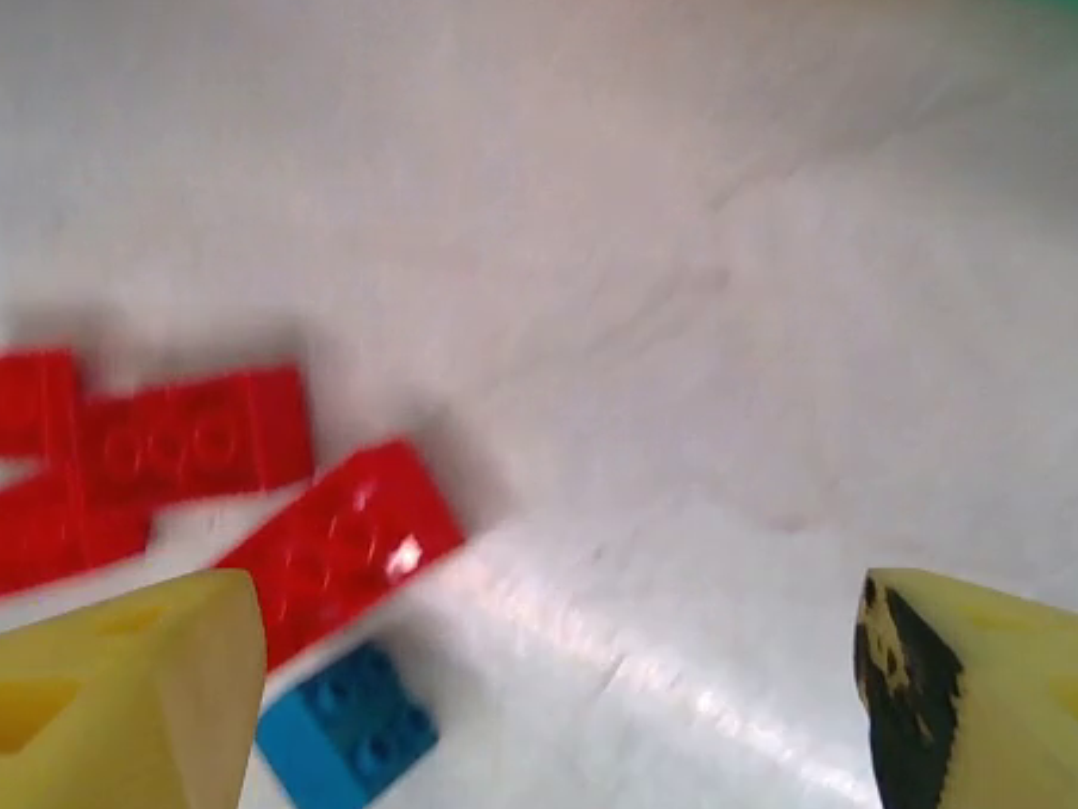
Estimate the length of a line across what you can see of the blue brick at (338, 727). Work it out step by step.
Physical size ≈ 3.0 cm
Endpoints: (306, 681), (382, 791)
Apparent size = √((382 − 306)² + (791 − 681)²) = 134 px
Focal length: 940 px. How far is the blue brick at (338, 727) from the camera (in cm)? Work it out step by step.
Depth = focal length × physical size / apparent size = 940 × 3.0 / 134 = 21.0 cm
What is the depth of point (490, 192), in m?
0.229
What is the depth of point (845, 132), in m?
0.196
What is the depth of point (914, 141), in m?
0.190
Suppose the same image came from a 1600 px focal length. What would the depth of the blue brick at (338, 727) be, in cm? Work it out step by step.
Depth = focal length × physical size / apparent size = 1600 × 3.0 / 134 = 35.8 cm
